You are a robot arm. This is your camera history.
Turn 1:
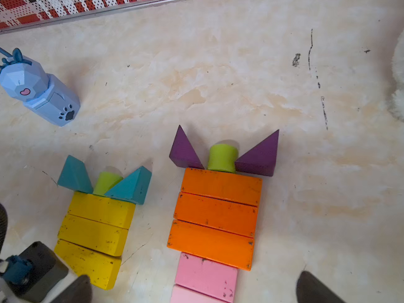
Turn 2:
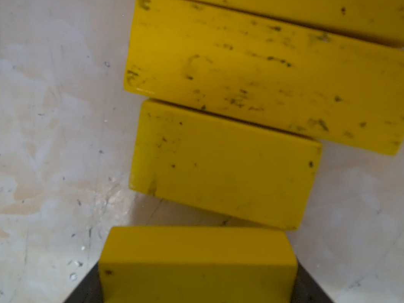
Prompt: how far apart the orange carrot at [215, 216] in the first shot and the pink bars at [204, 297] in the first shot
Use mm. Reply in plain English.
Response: Measured in 3D, the distance from the orange carrot at [215, 216] in the first shot to the pink bars at [204, 297] in the first shot is 73 mm.

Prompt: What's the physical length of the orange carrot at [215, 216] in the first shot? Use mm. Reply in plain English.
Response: A ruler laid along the orange carrot at [215, 216] in the first shot would read about 88 mm.

